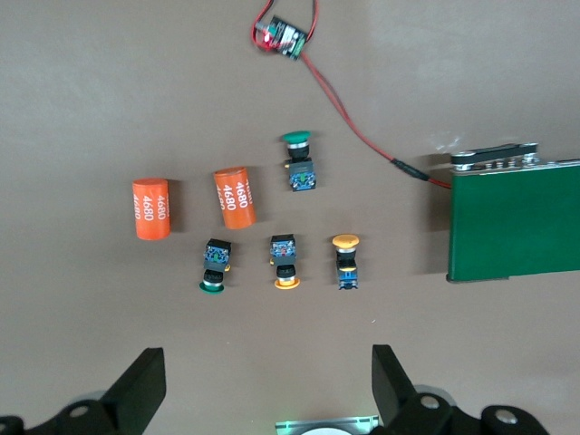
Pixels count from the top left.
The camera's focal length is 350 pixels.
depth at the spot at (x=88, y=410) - 104 millimeters
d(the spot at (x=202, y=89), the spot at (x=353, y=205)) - 267 millimeters
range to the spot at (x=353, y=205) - 523 millimeters
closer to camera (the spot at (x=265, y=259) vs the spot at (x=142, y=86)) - The spot at (x=142, y=86)
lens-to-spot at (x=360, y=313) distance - 582 millimeters
